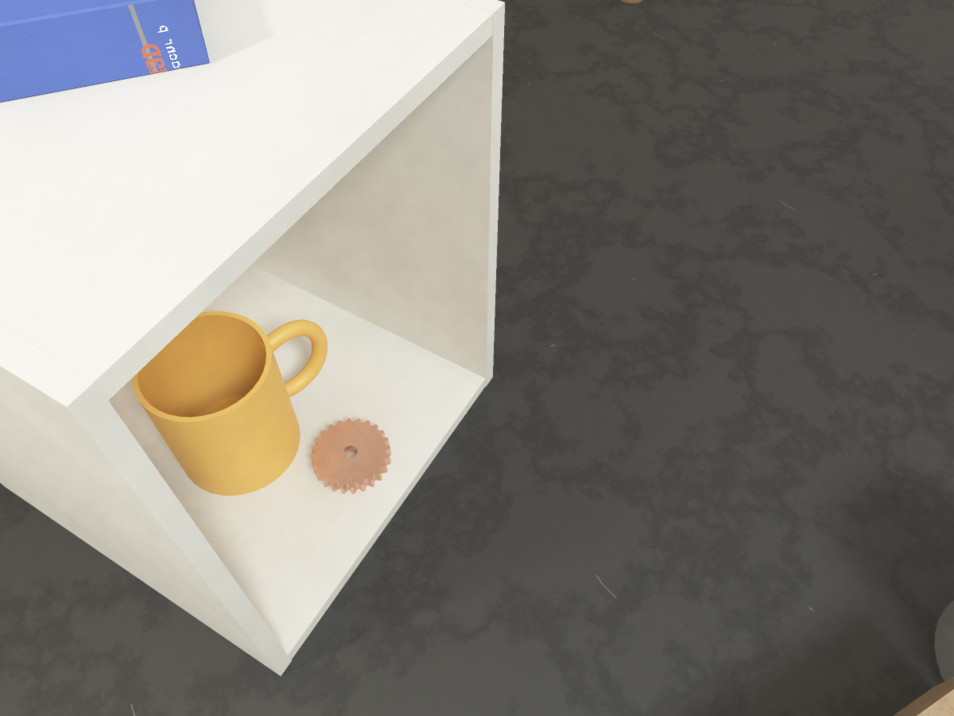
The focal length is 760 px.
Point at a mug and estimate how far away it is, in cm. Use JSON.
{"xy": [215, 383], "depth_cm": 48.8}
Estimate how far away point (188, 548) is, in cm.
27.6
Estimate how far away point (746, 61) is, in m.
0.758
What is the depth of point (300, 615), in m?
0.423
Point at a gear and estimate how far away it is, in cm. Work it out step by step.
Position in the image: (355, 467)
Edges: (311, 464), (390, 447)
Size in the image = sqrt((390 - 311)**2 + (464 - 447)**2) = 81 px
Real size ~ 4.9 cm
Depth = focal length * real size / size in the image = 760 * 4.9 / 81 = 46.0 cm
